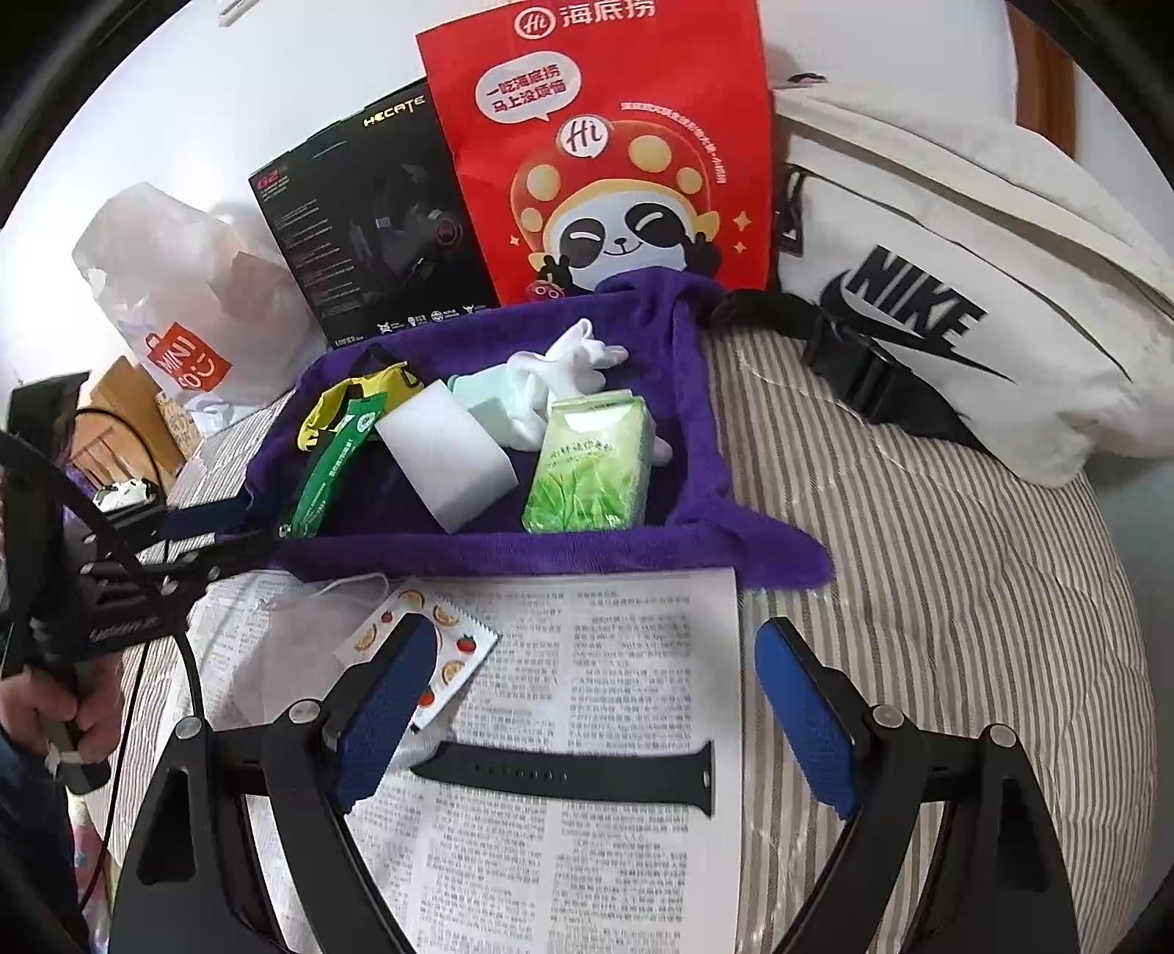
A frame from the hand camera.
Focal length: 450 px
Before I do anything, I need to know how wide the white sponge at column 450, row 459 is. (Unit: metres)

0.049 metres

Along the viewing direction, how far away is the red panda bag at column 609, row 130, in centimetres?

22.8 centimetres

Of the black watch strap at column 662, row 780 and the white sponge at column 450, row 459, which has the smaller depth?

the black watch strap

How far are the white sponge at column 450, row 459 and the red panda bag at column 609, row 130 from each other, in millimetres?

240 millimetres

